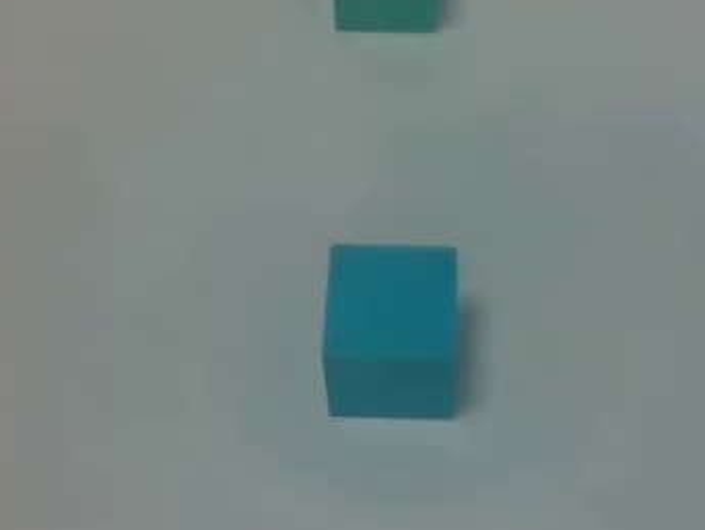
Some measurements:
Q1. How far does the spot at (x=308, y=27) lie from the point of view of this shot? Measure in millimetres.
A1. It's about 512 millimetres away.

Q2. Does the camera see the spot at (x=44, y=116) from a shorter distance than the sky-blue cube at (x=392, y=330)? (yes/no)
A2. no

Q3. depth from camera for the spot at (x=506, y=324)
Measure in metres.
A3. The camera is 0.423 metres from the spot at (x=506, y=324).

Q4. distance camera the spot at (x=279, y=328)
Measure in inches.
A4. About 16.7 inches.

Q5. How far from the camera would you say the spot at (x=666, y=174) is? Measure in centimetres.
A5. About 46.2 centimetres from the camera.

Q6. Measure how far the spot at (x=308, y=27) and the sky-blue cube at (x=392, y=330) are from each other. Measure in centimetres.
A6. It comes to 18.2 centimetres.

